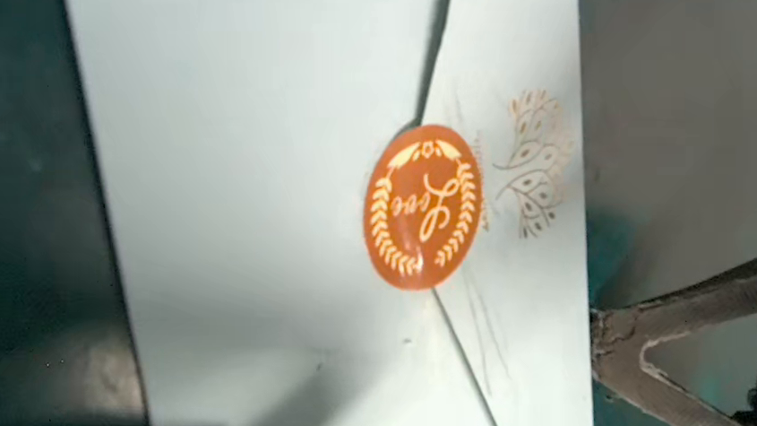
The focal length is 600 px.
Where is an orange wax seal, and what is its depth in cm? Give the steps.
Position in the image: (426, 180)
Endpoints: (422, 126), (422, 289)
Apparent size = 289 - 126 = 163 px
Physical size ≈ 3.0 cm
Distance from the camera = focal length × physical size / apparent size = 600 × 3.0 / 163 = 11.0 cm
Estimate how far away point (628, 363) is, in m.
0.161
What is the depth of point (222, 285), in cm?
9.0
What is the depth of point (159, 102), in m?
0.081
